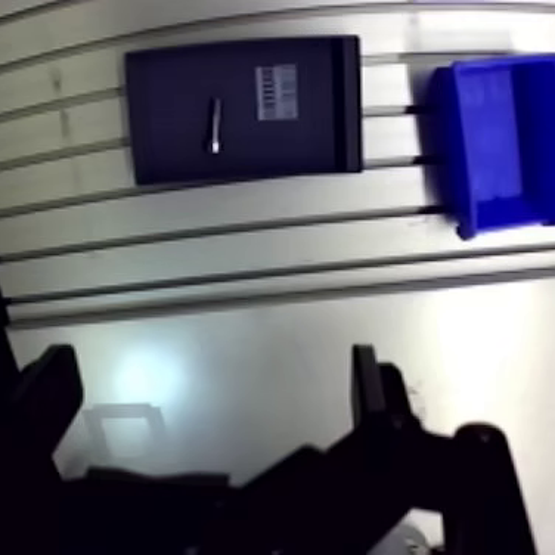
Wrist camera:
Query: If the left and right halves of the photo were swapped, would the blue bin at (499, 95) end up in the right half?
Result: No
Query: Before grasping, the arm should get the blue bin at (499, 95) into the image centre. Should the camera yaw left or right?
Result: Right
